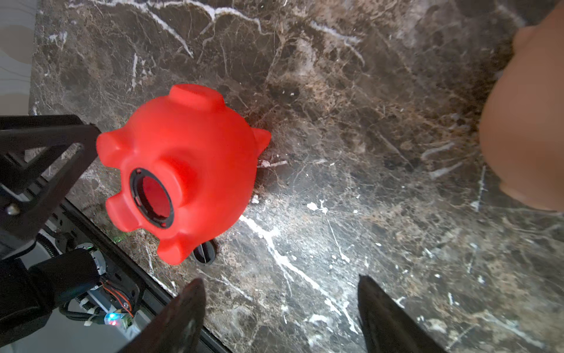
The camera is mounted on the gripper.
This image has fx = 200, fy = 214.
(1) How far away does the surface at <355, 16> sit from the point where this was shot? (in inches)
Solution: 6.6
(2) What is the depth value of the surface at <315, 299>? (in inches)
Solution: 8.3
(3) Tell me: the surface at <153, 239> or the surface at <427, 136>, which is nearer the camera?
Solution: surface at <427, 136>
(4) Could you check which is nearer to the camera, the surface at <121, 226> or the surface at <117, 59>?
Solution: surface at <121, 226>
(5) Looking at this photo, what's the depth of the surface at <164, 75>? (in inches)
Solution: 9.4
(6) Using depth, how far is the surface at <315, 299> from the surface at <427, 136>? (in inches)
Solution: 7.1
